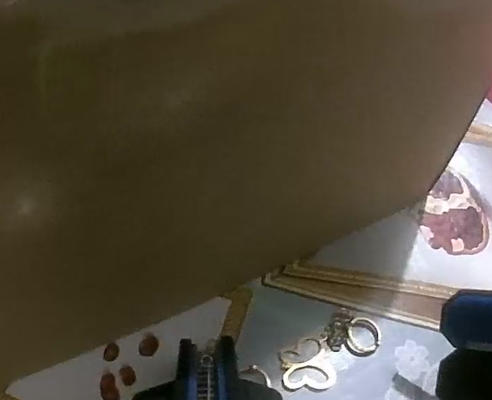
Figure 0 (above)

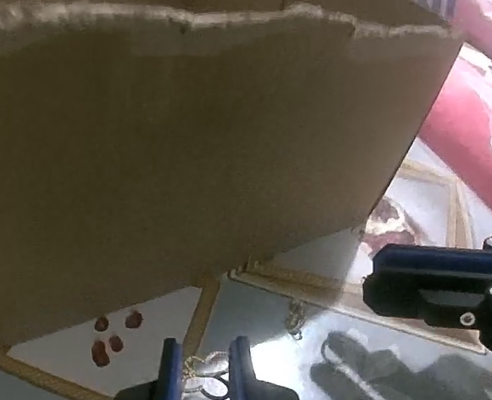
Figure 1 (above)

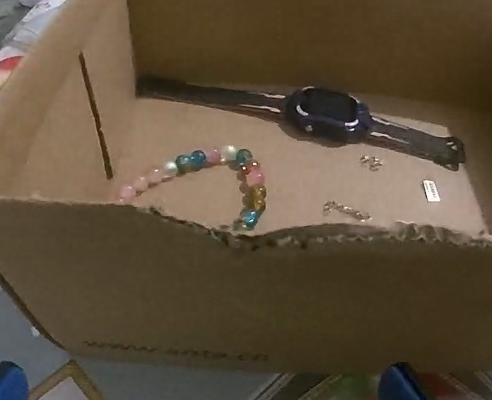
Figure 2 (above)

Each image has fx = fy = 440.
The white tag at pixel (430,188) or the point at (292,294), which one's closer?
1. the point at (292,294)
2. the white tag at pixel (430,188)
1
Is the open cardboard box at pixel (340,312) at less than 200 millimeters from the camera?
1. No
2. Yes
2
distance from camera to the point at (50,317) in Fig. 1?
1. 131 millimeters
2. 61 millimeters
1
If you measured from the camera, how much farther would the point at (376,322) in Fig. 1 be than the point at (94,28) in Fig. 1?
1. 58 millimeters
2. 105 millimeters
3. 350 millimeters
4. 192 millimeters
2
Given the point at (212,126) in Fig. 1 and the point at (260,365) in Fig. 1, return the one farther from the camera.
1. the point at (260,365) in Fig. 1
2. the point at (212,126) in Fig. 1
1
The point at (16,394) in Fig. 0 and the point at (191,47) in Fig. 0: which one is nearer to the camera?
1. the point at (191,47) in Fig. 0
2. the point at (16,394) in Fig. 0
1
